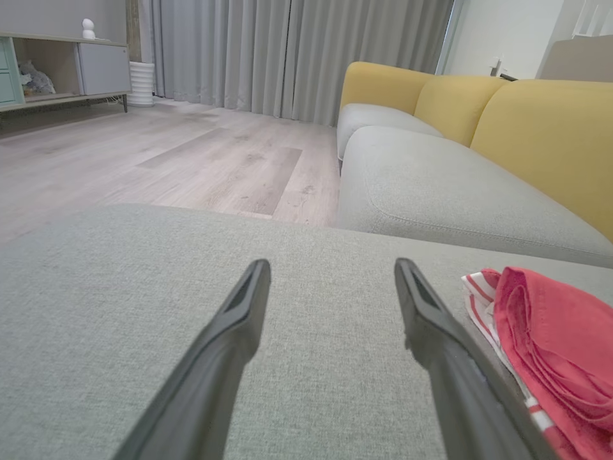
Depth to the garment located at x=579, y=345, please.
approx. 17.5 centimeters
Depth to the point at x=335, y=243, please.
approx. 35.6 centimeters
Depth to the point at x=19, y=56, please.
approx. 198.3 centimeters
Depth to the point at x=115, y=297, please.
approx. 23.8 centimeters
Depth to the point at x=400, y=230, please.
approx. 56.0 centimeters
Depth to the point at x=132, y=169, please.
approx. 151.8 centimeters
